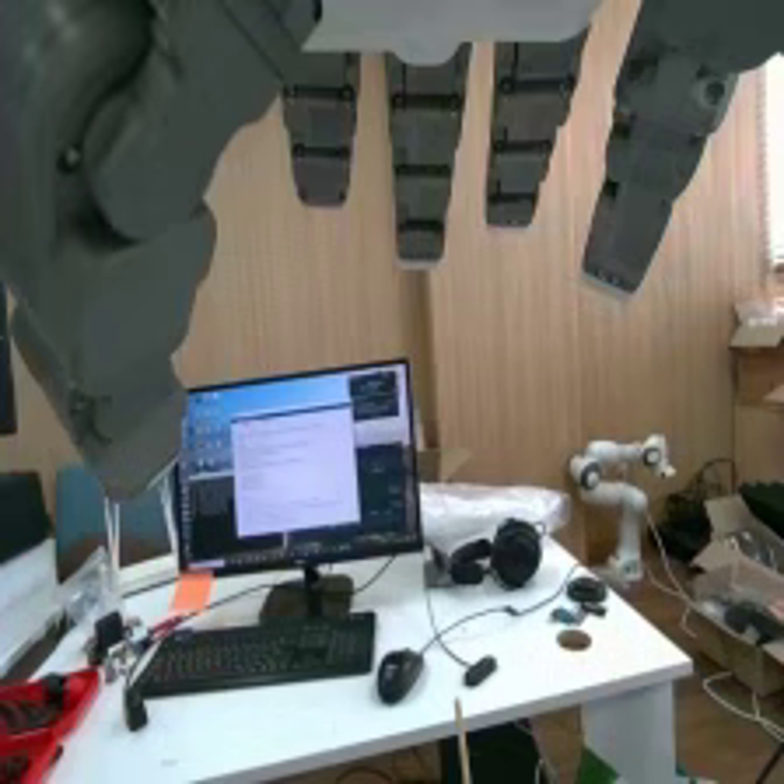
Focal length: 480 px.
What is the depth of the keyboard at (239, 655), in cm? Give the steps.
Physical size ≈ 43.2 cm
Endpoints: (149, 665), (372, 642)
Apparent size = √((372 − 149)² + (665 − 642)²) = 224 px
Depth = focal length × physical size / apparent size = 480 × 43.2 / 224 = 92.6 cm
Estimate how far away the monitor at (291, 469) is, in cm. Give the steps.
Physical size ≈ 54.2 cm
Endpoints: (175, 483), (415, 456)
Apparent size = √((415 − 175)² + (483 − 456)²) = 242 px
Depth = focal length × physical size / apparent size = 480 × 54.2 / 242 = 107.5 cm
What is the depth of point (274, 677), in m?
0.854
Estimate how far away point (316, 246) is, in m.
2.695
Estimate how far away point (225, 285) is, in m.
2.652
